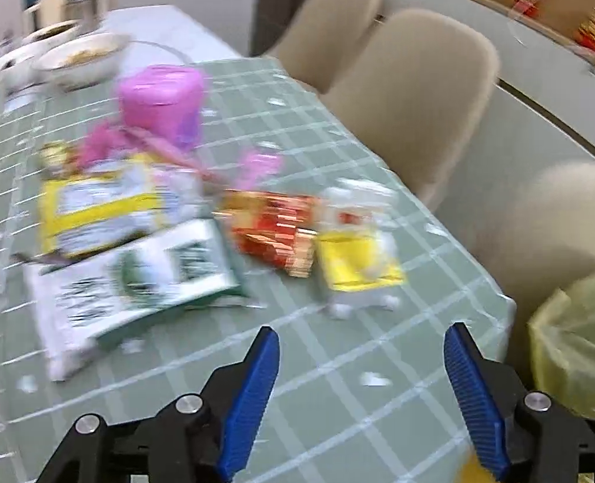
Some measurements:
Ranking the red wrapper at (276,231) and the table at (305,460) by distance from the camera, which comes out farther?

the red wrapper

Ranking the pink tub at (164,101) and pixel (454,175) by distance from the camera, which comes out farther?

pixel (454,175)

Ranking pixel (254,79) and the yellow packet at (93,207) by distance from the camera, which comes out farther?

pixel (254,79)

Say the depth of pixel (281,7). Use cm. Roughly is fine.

156 cm

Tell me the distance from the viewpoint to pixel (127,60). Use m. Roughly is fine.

0.57 m

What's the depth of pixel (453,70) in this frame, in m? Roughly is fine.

0.72 m

